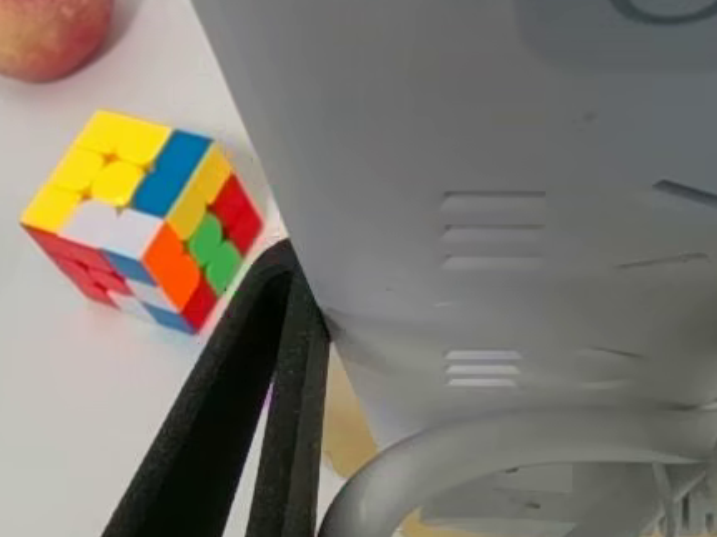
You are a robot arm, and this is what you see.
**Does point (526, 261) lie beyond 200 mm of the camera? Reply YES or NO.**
NO

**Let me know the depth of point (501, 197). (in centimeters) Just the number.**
8.7

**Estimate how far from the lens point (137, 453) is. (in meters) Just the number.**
0.401

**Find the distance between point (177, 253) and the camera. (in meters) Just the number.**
0.392

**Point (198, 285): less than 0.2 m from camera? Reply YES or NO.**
NO

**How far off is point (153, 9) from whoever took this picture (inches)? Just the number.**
20.9

